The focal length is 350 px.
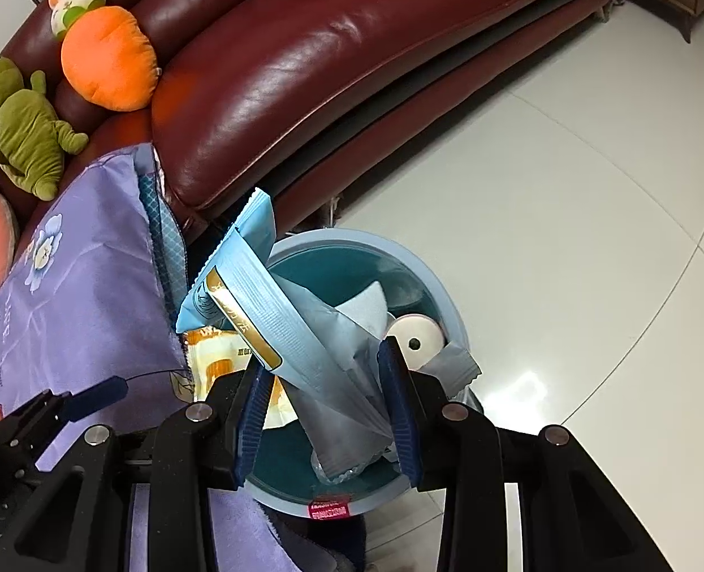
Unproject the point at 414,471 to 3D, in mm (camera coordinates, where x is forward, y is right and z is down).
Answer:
(70, 15, 42)

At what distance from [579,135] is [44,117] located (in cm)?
136.0

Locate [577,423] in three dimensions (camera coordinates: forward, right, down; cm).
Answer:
(49.9, 41.2, 25.6)

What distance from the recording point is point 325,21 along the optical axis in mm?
438

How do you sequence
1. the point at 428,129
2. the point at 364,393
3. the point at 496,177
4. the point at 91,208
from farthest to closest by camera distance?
the point at 428,129 → the point at 496,177 → the point at 91,208 → the point at 364,393

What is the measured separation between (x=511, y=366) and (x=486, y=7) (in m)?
0.68

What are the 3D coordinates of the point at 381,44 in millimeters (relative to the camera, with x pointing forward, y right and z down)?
(455, 54, -380)

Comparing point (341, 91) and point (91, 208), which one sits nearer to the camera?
point (91, 208)

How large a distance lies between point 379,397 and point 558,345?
59.2 cm

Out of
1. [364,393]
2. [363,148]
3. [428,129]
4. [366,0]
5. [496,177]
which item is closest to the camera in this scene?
[364,393]

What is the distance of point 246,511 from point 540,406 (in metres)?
0.52

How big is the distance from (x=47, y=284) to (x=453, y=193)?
0.80 meters

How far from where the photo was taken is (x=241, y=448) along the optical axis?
2.76 inches

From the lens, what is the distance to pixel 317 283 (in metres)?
0.33

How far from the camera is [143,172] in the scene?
0.45 m

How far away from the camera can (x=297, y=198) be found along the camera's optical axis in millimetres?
642

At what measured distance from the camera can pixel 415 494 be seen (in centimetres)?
55.5

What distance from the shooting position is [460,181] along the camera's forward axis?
29.39 inches

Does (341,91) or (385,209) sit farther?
(385,209)

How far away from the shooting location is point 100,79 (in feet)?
1.80

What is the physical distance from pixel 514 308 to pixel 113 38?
107.7cm

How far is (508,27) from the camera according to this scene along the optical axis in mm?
548

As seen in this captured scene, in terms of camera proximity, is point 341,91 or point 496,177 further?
point 496,177
